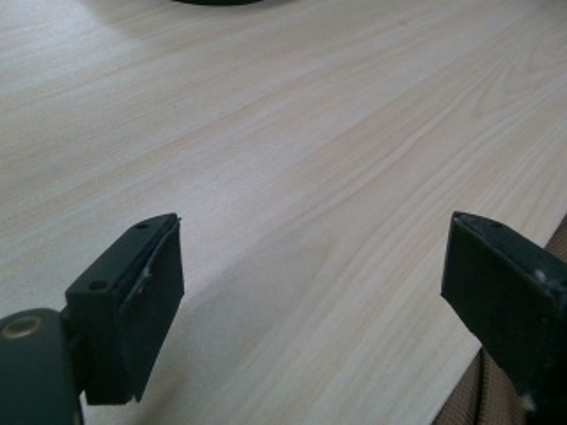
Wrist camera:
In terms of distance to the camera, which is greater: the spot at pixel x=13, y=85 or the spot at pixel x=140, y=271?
the spot at pixel x=13, y=85

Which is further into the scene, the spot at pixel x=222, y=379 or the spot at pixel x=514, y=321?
the spot at pixel x=222, y=379

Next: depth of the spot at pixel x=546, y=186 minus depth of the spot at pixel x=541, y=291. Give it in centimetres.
14.9 cm

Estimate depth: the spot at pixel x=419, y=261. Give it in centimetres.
16.9 cm

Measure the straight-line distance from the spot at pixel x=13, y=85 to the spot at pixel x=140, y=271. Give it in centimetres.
13.1 cm

